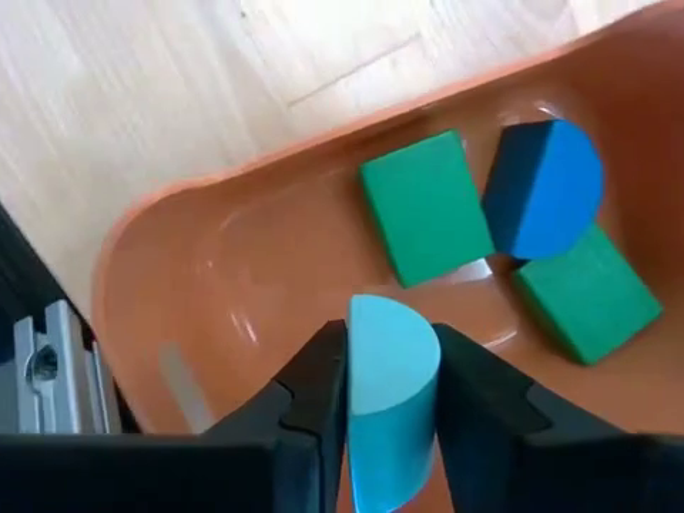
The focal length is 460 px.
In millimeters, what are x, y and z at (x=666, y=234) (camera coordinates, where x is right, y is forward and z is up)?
(98, 140, 7)

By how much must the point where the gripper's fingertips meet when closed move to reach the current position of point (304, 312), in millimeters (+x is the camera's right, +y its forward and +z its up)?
(-24, 49, 0)

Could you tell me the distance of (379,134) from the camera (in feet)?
0.472

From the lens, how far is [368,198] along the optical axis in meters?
0.137

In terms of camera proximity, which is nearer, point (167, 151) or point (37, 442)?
point (37, 442)

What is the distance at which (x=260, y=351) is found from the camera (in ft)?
0.523

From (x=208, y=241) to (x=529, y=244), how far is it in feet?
0.321

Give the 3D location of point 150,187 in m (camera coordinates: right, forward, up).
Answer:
(-0.061, 0.146, 0.022)

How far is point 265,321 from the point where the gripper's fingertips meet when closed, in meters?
0.061

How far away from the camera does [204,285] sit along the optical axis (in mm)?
151

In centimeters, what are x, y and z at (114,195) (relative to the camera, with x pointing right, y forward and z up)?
(-7.2, 14.6, 1.9)

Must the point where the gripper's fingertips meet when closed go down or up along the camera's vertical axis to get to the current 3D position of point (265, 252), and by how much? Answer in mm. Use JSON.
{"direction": "up", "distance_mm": 20}

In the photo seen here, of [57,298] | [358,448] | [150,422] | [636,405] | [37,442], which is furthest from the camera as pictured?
[57,298]

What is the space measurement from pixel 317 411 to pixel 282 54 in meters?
0.113

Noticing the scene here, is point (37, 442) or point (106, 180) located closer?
point (37, 442)

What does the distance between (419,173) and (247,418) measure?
0.091m

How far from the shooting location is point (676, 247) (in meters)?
0.138

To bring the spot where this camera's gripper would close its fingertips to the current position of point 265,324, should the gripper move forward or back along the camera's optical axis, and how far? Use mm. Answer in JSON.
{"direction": "forward", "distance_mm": 48}

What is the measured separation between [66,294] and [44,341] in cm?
1.7

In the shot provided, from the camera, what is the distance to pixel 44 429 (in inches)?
5.54

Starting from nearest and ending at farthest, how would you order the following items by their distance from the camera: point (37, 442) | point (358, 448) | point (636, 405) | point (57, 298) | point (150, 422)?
1. point (37, 442)
2. point (358, 448)
3. point (150, 422)
4. point (636, 405)
5. point (57, 298)

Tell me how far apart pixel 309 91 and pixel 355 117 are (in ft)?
0.053

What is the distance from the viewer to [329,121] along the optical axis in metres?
0.147

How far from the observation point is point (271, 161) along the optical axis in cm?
10.7

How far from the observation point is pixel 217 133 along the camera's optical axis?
14.5 cm

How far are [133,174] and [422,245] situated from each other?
0.303 feet

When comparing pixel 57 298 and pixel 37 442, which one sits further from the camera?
pixel 57 298
